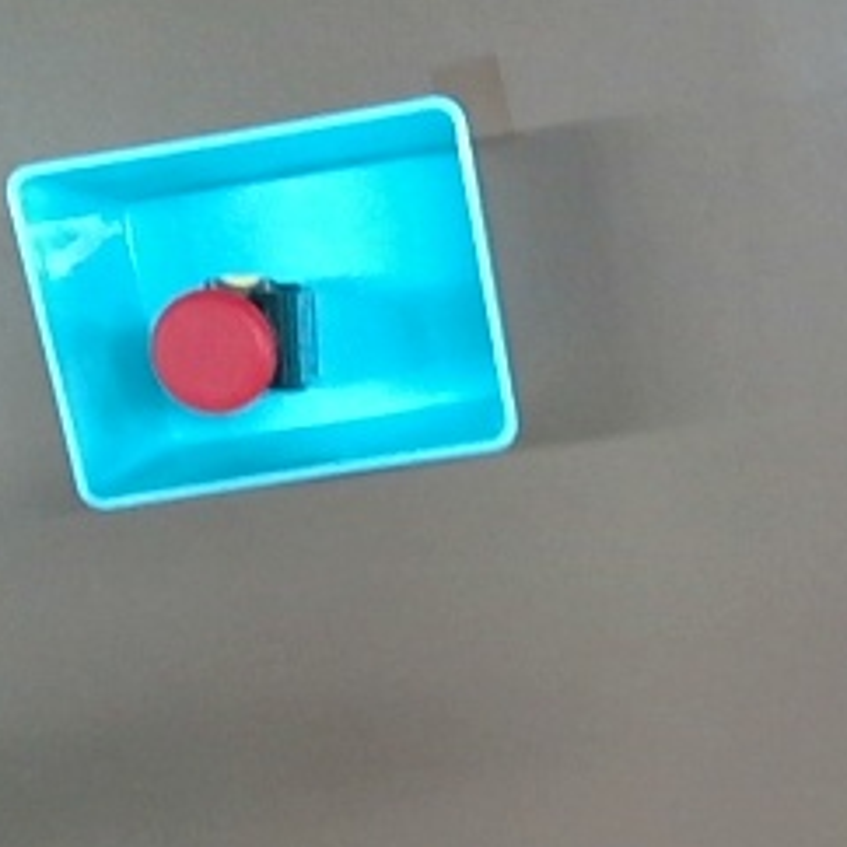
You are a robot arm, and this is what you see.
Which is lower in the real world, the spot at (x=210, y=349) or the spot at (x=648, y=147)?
spot at (x=648, y=147)
